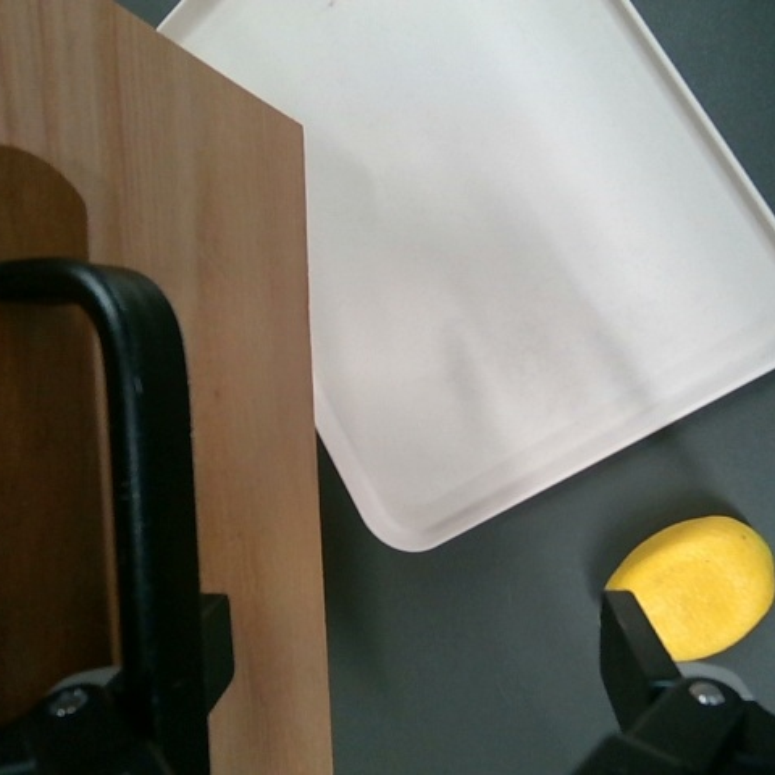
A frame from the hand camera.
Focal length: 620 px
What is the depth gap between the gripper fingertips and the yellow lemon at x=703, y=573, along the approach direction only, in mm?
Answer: Projected onto the approach axis, the distance from the fingertips to the yellow lemon at x=703, y=573 comes to 118 mm.
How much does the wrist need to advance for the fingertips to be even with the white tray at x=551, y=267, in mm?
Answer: Ignoring sideways offset, the white tray at x=551, y=267 is ahead of the fingertips along the tool axis by 190 mm.
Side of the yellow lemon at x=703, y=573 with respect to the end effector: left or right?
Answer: Relative to the gripper, the yellow lemon at x=703, y=573 is on the right.
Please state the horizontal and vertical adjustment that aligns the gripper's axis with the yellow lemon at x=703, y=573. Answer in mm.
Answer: The alignment correction needed for the yellow lemon at x=703, y=573 in the gripper frame is 122 mm right and 45 mm down.
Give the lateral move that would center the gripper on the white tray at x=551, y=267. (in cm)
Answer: The lateral offset of the white tray at x=551, y=267 from the gripper fingertips is 6.3 cm right.
